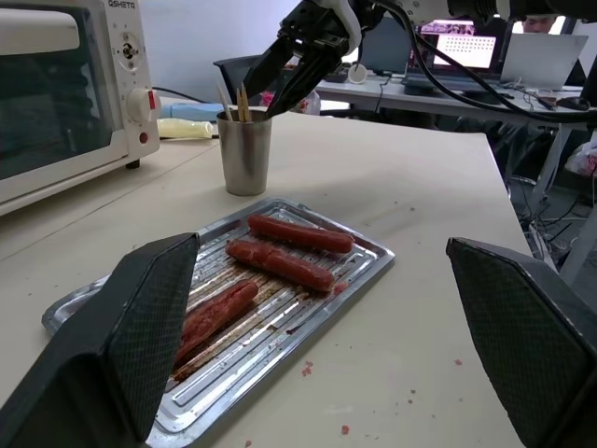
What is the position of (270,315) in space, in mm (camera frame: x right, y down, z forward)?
(-20, 63, 261)

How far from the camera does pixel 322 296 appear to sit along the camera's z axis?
0.919 feet

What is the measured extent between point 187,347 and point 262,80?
0.995ft

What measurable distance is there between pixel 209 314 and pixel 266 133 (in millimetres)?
247

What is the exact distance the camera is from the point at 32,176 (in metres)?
0.360

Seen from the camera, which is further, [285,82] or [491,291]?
[285,82]

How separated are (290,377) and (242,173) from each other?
0.901 ft

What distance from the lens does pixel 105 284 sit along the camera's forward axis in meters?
0.069

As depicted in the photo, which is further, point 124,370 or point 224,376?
point 224,376

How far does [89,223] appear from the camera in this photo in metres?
0.380

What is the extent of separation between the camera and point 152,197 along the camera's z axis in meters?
0.435

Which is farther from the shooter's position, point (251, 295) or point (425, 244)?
point (425, 244)

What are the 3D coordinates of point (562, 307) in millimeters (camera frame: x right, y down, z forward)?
(47, 14, 64)

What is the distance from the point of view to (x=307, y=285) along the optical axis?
28.4 cm

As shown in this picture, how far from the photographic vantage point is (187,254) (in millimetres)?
92

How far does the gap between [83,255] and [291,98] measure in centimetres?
25.1

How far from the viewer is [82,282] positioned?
294 mm

